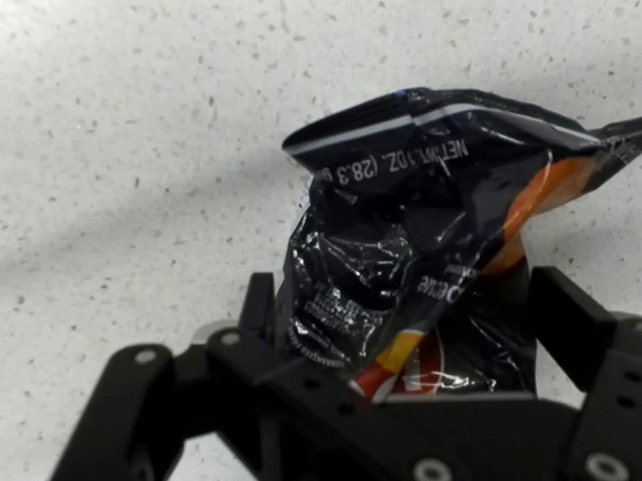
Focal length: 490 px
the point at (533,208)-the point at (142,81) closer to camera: point at (533,208)
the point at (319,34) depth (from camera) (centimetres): 16.7
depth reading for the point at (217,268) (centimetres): 18.9
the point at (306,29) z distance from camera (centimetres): 16.6
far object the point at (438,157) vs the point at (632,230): point at (632,230)
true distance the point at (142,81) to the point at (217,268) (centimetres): 7.2
